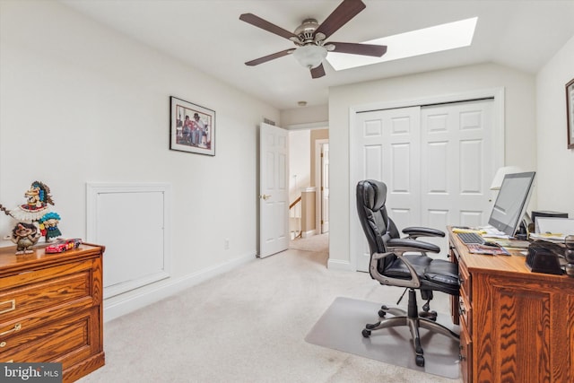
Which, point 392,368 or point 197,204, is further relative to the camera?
point 197,204

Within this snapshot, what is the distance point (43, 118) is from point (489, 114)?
399cm

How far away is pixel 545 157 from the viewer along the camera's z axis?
2623 millimetres

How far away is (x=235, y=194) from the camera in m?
3.92

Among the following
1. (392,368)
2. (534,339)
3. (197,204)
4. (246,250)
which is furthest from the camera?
(246,250)

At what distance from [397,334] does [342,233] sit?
5.61ft

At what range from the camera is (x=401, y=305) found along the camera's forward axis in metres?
2.59

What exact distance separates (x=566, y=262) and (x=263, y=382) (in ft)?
5.03

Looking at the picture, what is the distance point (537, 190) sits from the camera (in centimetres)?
279

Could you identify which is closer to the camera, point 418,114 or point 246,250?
point 418,114

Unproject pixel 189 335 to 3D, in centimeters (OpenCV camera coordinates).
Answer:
(-71, 105, 209)

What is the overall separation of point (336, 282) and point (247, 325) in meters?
1.33

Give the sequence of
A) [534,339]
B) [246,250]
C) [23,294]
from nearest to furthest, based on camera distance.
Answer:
1. [534,339]
2. [23,294]
3. [246,250]

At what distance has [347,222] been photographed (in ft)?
12.2

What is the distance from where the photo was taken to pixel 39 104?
6.36 feet

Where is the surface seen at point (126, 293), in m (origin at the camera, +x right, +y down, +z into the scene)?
(-1.40, 0.89, 2.50)

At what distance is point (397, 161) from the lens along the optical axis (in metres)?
3.46

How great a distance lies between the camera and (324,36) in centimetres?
212

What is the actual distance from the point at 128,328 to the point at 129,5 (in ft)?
7.90

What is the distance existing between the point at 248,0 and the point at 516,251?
227 centimetres

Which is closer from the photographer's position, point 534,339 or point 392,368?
point 534,339

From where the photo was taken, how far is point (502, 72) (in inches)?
117

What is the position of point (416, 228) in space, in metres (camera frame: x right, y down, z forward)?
(1.11, 0.31, 2.44)
